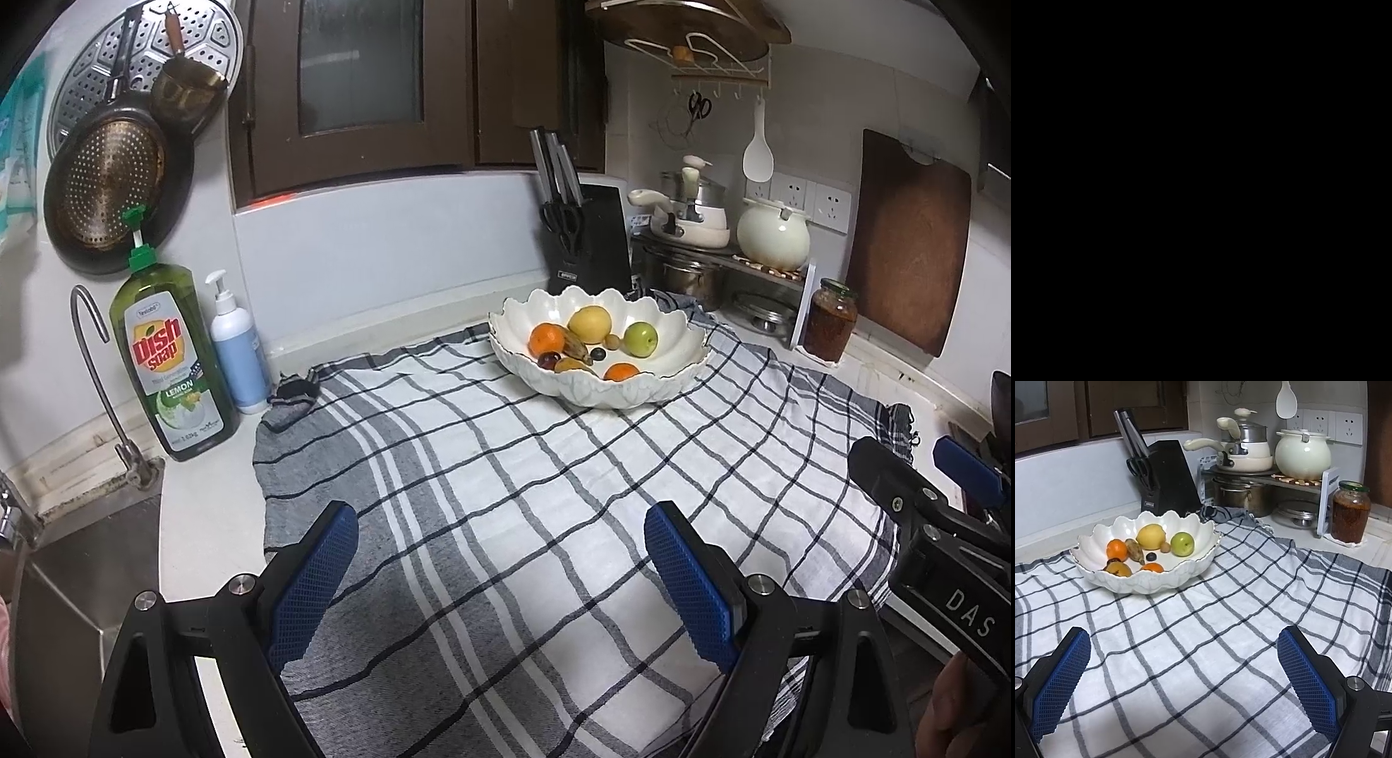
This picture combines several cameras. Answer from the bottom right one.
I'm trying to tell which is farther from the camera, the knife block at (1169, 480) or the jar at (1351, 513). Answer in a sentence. I think the knife block.
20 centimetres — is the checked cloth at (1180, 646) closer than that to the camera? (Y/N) N
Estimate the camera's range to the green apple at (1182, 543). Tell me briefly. Roughly 51.8 centimetres from the viewpoint.
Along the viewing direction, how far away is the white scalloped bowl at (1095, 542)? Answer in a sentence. Its depth is about 52.6 centimetres.
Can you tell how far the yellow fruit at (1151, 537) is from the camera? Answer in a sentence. The yellow fruit at (1151, 537) sits about 54.4 centimetres away.
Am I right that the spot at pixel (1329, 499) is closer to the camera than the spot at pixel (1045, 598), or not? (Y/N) N
